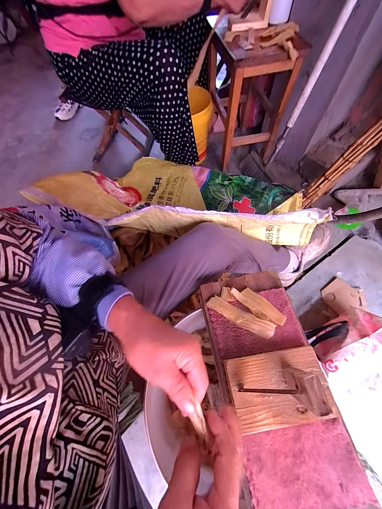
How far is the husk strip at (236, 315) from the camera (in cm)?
34.1
